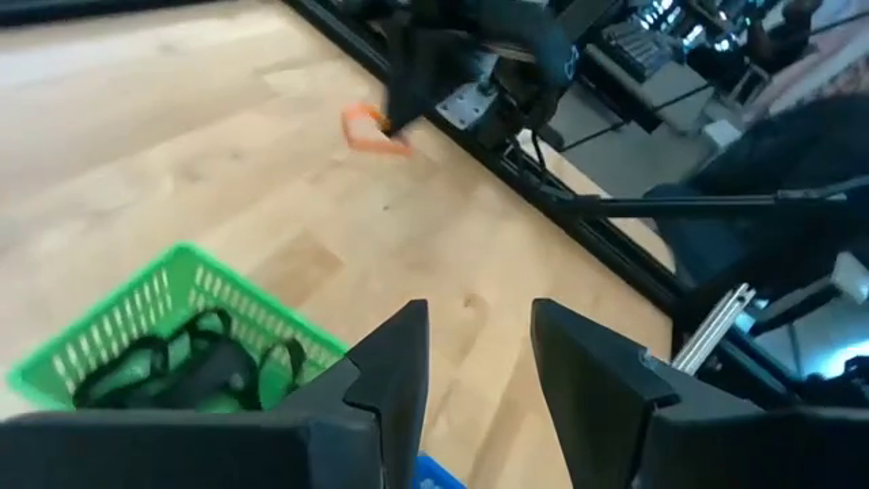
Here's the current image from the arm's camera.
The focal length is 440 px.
- Horizontal and vertical move so the jaws point at the blue basket seen at 429,467? A rough figure will do. Tell me briefly.
- Move the gripper 2cm to the left and 16cm down.
- If the gripper were to line up with the green basket seen at 185,283, would it shift left or right? Tell me briefly.
- I'd say left.
- Would the gripper still be short of the blue basket seen at 429,467 after advancing 5cm in the direction it points?
- yes
- Would the green basket seen at 185,283 remain out ahead of the end effector after it moves 28cm forward?
- no
